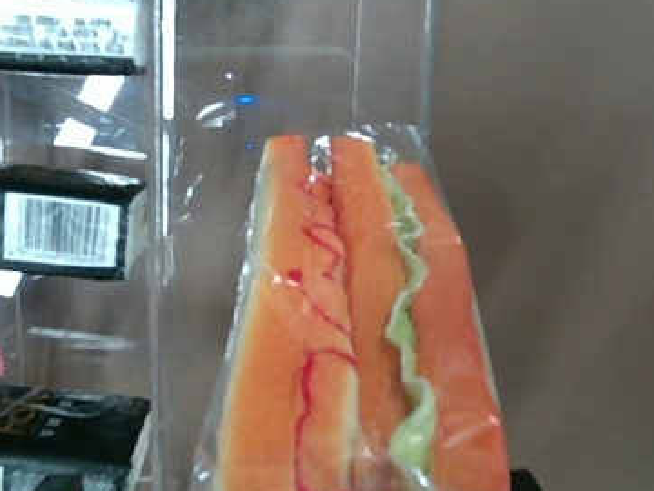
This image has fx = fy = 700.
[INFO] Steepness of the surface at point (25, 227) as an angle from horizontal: 4°
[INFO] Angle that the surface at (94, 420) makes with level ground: 85°
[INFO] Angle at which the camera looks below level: 76°
